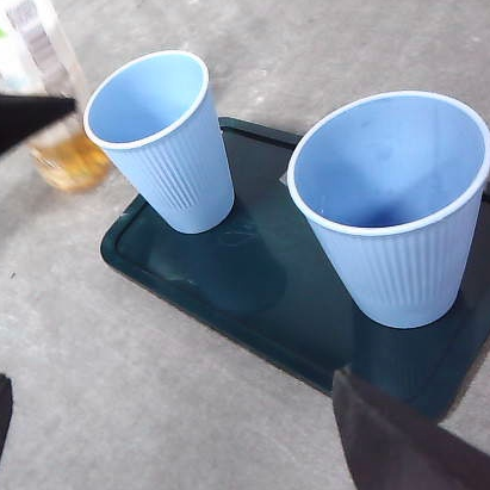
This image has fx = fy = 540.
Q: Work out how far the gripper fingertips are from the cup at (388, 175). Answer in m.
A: I'd put it at 0.216 m.
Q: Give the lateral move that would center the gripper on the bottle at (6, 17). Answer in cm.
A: Looks like 10.6 cm left.
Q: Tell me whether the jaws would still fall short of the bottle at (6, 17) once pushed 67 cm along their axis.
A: no
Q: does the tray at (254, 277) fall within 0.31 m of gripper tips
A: yes
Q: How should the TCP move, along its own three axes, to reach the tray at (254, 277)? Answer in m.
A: It's 0.055 m right, 0.067 m down and 0.225 m forward in the gripper's frame.
